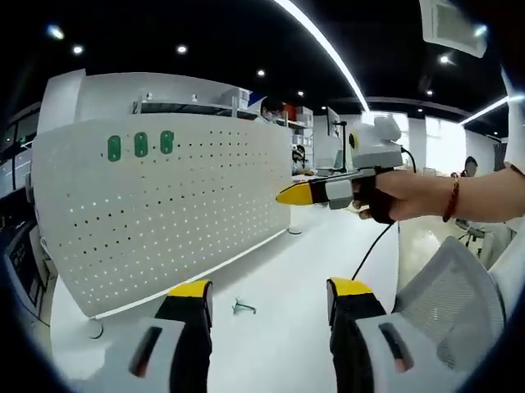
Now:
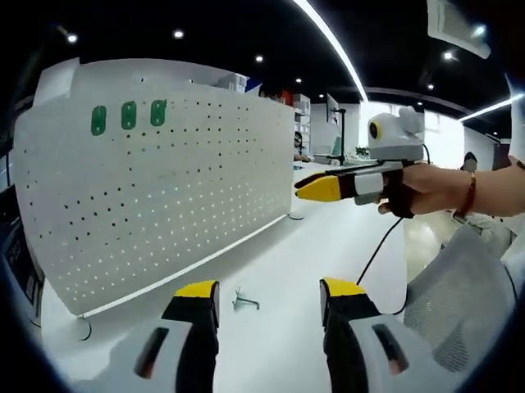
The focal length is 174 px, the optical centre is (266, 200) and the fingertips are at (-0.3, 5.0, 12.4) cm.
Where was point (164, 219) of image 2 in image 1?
[173, 234]
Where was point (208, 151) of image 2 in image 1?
[212, 175]
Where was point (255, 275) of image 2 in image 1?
[254, 284]
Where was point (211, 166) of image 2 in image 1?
[214, 188]
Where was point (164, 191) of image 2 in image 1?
[173, 211]
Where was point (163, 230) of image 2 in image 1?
[171, 244]
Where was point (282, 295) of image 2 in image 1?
[278, 301]
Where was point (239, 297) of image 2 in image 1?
[238, 303]
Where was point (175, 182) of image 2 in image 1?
[182, 203]
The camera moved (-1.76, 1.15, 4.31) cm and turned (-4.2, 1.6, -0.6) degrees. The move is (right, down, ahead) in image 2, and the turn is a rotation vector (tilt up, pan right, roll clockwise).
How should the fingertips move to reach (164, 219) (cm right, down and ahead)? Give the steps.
Match in image 1: (173, 234)
Lens distortion: too large to triangulate
Estimated depth ≈ 27.0 cm
Right of the camera ≈ -18.3 cm
Down from the camera ≈ 3.3 cm
Offset = (right, down, depth) − fingertips = (-18.3, 3.3, 27.0) − (-0.3, 5.0, 12.4) = (-18.0, -1.7, 14.6) cm
Is that point where the fingertips would close? no
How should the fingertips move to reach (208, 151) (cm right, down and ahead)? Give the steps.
Match in image 1: (212, 175)
Lens distortion: too large to triangulate
Estimated depth ≈ 31.4 cm
Right of the camera ≈ -11.3 cm
Down from the camera ≈ -9.4 cm
Offset = (right, down, depth) − fingertips = (-11.3, -9.4, 31.4) − (-0.3, 5.0, 12.4) = (-11.0, -14.4, 19.0) cm
Is that point where the fingertips would close? no
